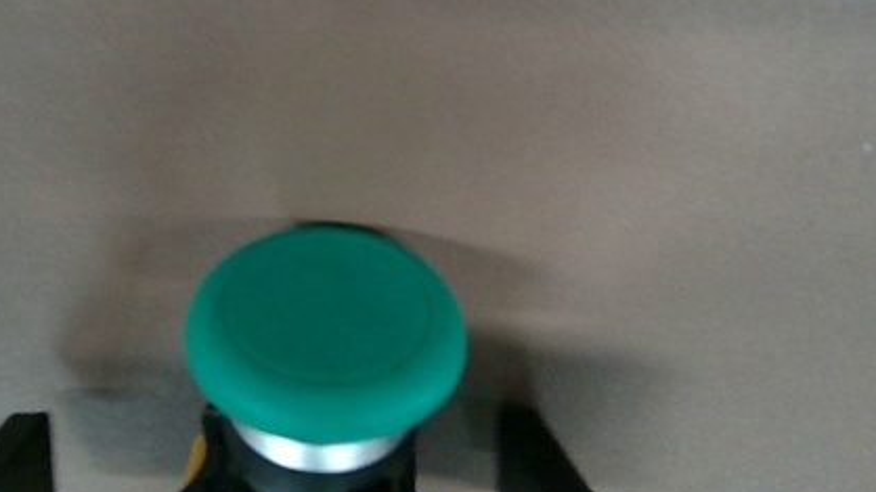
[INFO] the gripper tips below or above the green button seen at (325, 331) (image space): below
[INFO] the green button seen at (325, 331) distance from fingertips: 6.4 centimeters
